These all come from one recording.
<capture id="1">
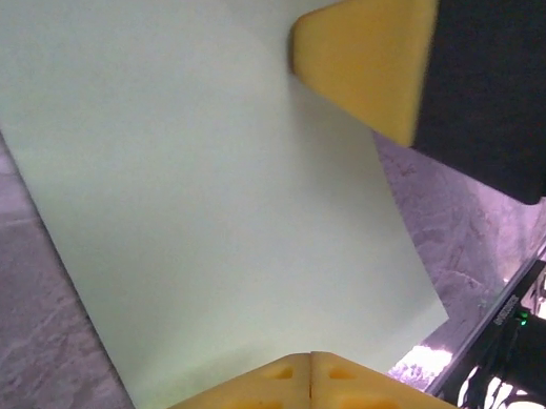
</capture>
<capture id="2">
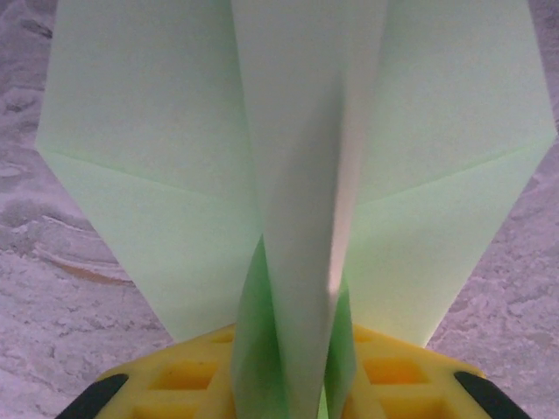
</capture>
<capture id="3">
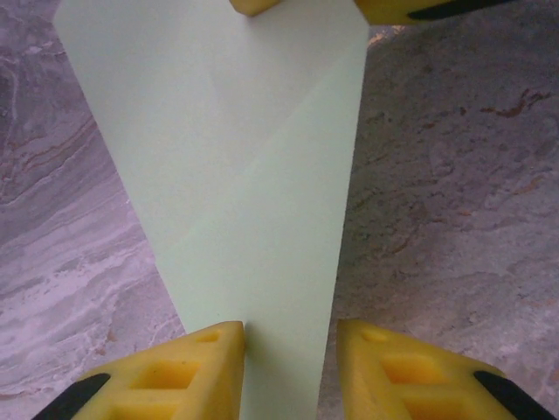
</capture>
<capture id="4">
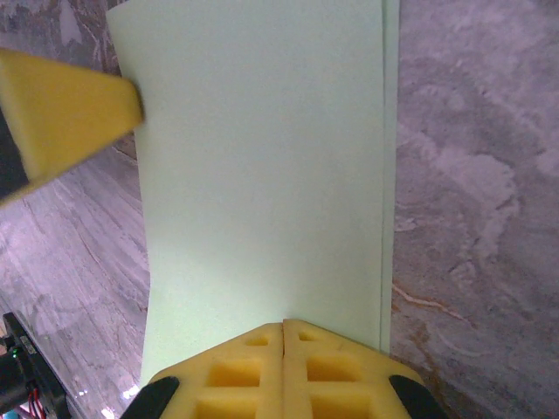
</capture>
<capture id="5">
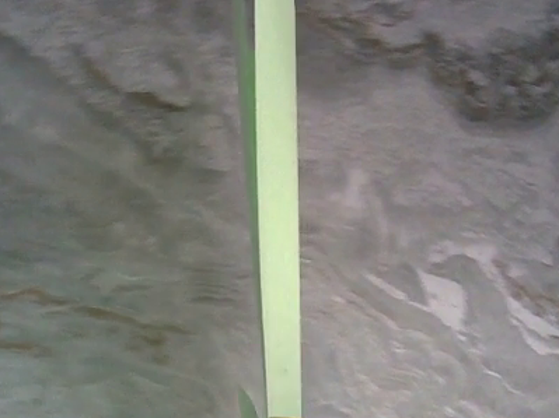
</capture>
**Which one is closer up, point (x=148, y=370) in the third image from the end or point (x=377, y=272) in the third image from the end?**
Point (x=148, y=370) in the third image from the end.

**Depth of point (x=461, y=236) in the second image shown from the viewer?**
90 mm.

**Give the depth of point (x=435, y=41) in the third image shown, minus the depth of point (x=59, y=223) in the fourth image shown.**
-120 mm.

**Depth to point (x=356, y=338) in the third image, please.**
78 mm.

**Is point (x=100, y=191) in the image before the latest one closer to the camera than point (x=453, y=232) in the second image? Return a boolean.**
False

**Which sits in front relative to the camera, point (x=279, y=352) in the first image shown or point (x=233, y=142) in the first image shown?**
Point (x=233, y=142) in the first image shown.

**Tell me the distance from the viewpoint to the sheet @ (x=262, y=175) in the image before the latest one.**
87 mm.

